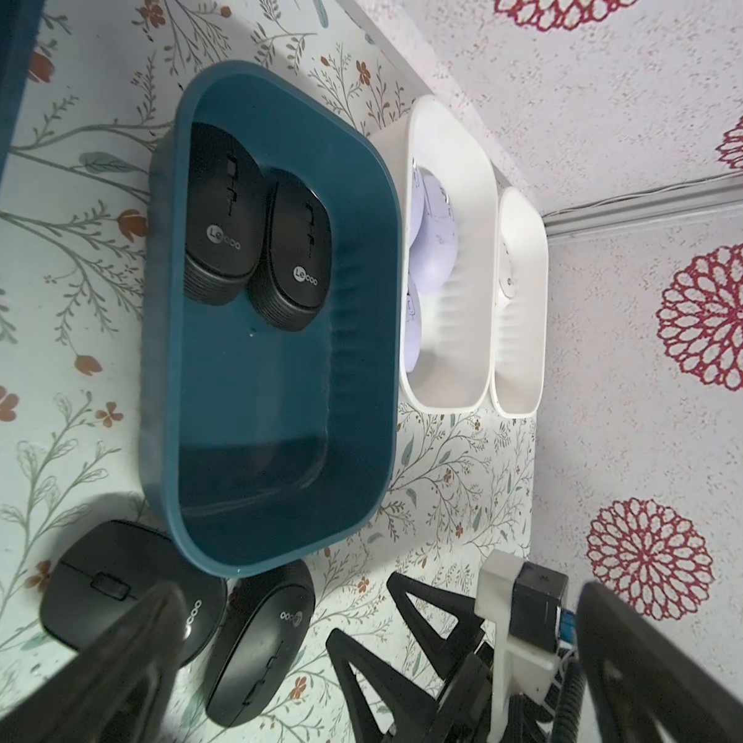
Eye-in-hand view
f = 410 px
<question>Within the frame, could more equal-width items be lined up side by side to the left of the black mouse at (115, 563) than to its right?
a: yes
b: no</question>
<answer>b</answer>
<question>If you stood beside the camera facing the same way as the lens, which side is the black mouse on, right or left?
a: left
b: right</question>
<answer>a</answer>
